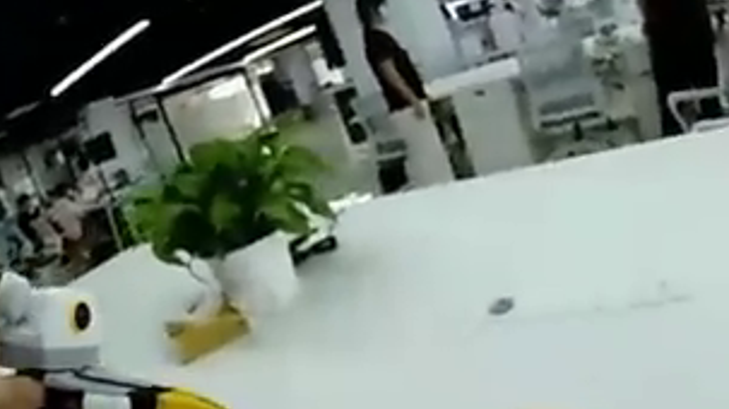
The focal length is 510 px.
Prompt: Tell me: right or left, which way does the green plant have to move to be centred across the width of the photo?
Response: Right.

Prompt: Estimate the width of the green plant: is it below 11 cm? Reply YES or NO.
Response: NO.

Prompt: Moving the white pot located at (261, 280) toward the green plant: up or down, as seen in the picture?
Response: Up.

